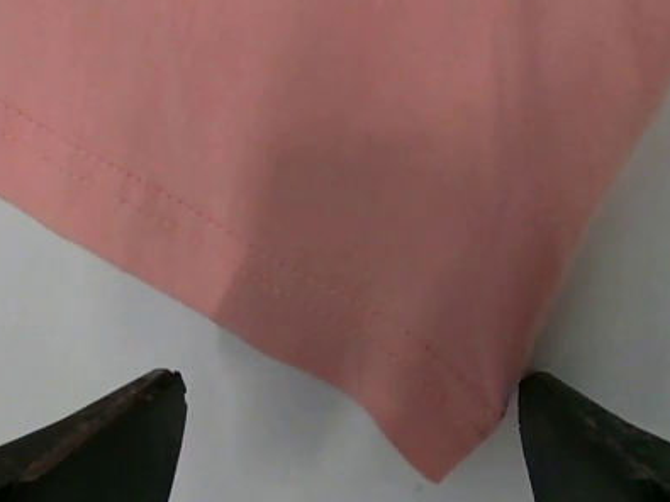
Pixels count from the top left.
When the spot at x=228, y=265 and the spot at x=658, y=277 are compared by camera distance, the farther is the spot at x=228, y=265.
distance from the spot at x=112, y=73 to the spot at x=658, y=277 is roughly 4.7 inches
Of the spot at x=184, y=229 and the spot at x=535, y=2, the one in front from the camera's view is the spot at x=535, y=2.
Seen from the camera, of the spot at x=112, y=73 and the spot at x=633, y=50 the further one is the spot at x=112, y=73.
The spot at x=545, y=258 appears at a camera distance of 5.2 inches.
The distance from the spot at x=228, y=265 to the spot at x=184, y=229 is 0.5 inches.
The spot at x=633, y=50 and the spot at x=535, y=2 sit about 0.7 inches from each other.
